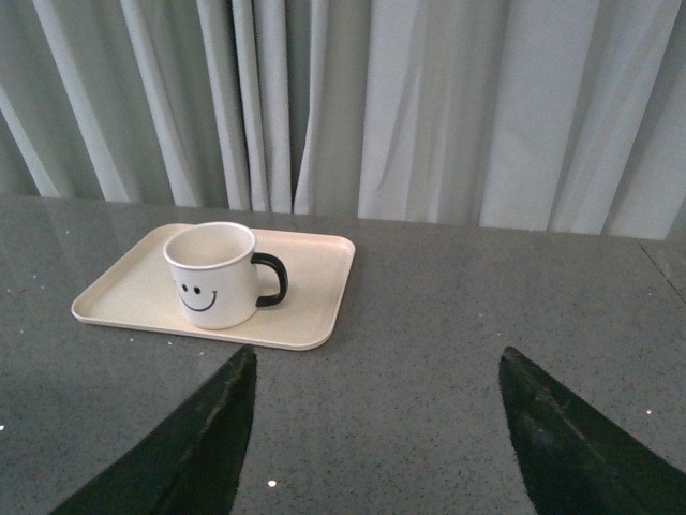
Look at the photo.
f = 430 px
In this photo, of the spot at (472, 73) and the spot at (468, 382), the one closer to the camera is the spot at (468, 382).
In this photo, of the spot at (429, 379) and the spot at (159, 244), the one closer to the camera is the spot at (429, 379).
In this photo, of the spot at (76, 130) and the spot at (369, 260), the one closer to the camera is the spot at (369, 260).
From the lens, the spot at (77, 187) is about 30.8 inches away.
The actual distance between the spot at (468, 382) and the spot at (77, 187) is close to 29.9 inches.
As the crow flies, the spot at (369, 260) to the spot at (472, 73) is 11.0 inches.
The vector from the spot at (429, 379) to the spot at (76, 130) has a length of 27.5 inches.
